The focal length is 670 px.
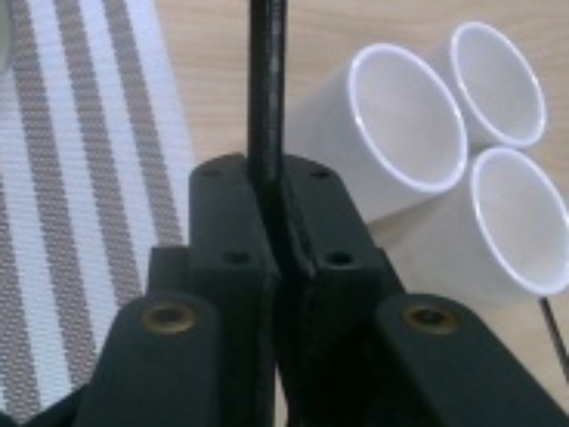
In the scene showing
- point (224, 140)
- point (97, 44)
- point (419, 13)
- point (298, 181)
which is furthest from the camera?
point (419, 13)

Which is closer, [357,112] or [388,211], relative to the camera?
[357,112]

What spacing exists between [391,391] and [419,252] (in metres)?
0.226

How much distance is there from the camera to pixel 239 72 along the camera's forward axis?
12.30 inches

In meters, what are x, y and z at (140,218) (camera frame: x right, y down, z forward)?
(-0.056, 0.002, 0.256)

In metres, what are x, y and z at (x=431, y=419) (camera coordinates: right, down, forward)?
(0.013, 0.018, 0.063)

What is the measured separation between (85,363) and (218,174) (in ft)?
0.473

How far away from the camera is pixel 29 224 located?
0.749ft

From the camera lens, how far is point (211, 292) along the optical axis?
0.080 m

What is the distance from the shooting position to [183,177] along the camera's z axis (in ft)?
0.903

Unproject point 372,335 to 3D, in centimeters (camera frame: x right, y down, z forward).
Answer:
(0.9, 1.3, 7.7)

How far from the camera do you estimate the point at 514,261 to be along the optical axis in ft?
1.042

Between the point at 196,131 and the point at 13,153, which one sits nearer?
the point at 13,153

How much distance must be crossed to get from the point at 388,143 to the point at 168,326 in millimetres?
249

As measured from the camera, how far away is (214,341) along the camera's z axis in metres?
0.069

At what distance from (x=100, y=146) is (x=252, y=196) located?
171mm

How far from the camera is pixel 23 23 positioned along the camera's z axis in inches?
9.82

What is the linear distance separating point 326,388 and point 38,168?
183 mm

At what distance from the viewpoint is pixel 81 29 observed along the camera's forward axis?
0.266m

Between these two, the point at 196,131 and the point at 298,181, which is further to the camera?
the point at 196,131

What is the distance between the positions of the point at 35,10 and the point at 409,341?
0.769 ft

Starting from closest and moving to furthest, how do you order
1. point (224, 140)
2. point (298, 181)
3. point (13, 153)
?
point (298, 181) → point (13, 153) → point (224, 140)

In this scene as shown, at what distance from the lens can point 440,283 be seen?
29.2 cm
